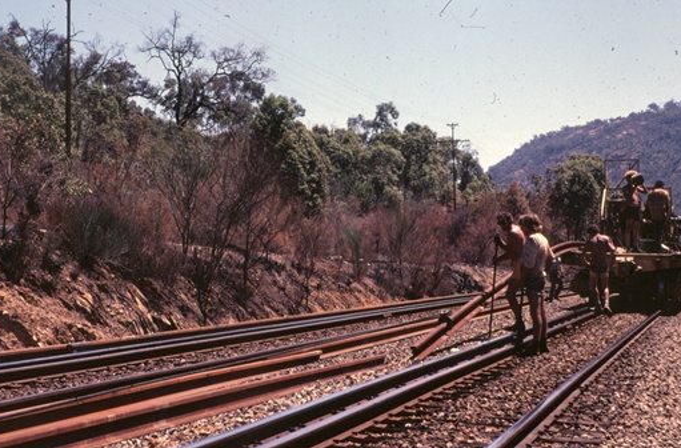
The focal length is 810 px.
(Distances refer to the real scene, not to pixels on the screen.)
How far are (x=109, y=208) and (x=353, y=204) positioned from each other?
23.7m

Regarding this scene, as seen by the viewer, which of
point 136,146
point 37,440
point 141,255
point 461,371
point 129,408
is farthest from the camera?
point 136,146

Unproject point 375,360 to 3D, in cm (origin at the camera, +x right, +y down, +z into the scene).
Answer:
(47, 187, 1108)

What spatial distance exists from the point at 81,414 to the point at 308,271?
16991 mm

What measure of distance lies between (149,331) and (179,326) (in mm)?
1102

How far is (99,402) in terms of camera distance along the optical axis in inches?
277

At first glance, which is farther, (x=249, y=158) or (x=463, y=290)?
(x=463, y=290)

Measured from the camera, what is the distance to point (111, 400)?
7169 mm

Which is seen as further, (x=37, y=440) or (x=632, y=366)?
(x=632, y=366)

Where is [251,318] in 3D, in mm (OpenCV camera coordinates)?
(-2197, 2308, 19691)

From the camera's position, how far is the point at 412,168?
72.3m

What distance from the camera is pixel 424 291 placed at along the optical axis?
29818 mm

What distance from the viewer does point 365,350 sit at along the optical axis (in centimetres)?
1289

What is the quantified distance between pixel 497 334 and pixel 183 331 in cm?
557

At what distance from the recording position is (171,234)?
2051 cm

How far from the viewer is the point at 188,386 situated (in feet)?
27.3

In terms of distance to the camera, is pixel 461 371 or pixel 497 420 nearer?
pixel 497 420

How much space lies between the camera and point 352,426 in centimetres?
714

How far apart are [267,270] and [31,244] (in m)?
8.85

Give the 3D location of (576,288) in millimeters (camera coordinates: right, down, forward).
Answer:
(6468, 1784, 22767)

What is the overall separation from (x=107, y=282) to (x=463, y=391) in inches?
366

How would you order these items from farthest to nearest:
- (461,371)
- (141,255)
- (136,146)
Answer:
1. (136,146)
2. (141,255)
3. (461,371)

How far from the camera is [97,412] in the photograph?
698cm
